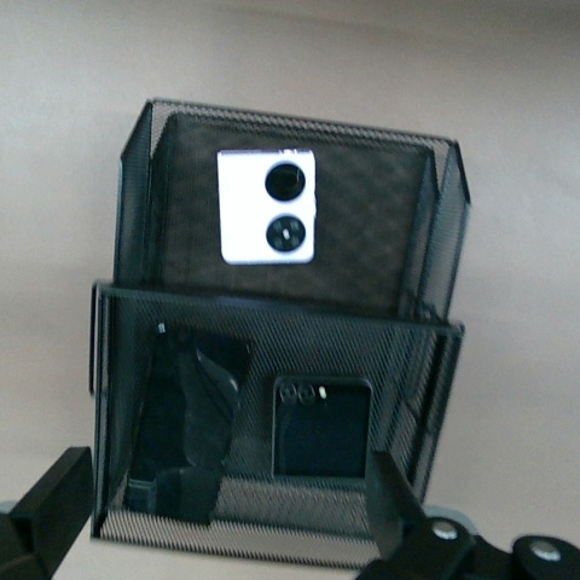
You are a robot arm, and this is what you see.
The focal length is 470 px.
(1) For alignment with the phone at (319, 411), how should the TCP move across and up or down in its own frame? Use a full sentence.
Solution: It's 5.2 cm to the right and 4.7 cm down in the gripper's frame.
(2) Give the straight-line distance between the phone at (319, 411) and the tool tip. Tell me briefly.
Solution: The phone at (319, 411) lies roughly 18.5 cm from the fingertips.
